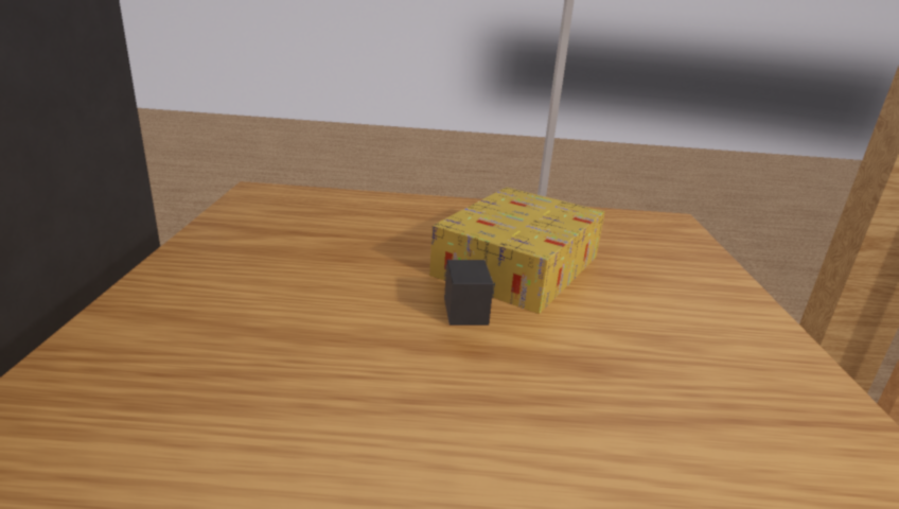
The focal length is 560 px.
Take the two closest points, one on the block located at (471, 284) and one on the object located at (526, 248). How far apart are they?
about 10 millimetres
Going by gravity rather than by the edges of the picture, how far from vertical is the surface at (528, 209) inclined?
about 90°
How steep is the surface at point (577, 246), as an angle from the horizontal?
about 90°
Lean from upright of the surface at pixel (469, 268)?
about 90°
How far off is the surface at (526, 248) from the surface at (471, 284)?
about 78 millimetres
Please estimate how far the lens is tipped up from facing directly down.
about 65°
